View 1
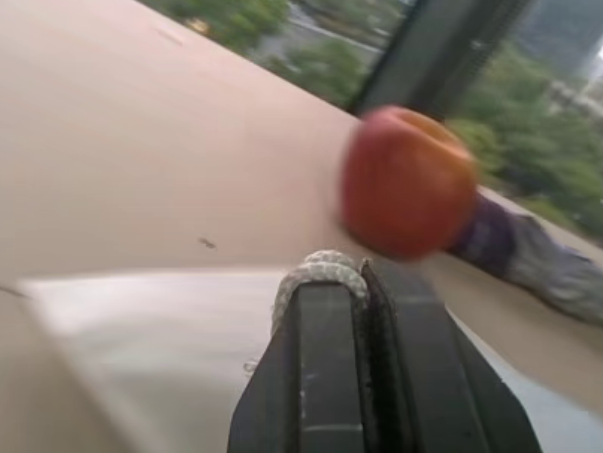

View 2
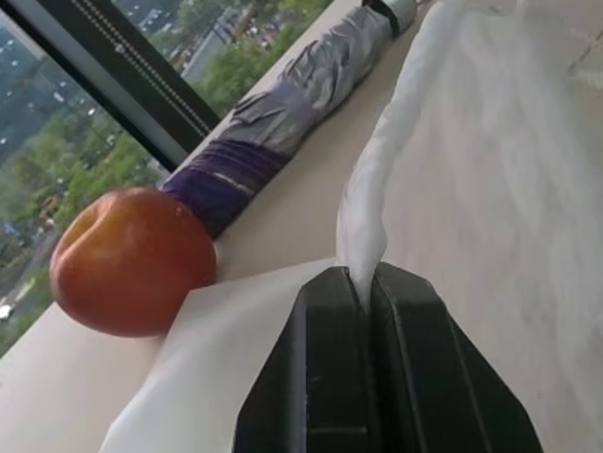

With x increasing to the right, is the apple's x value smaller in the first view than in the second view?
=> No
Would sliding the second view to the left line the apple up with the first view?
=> No
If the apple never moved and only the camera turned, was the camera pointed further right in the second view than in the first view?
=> Yes
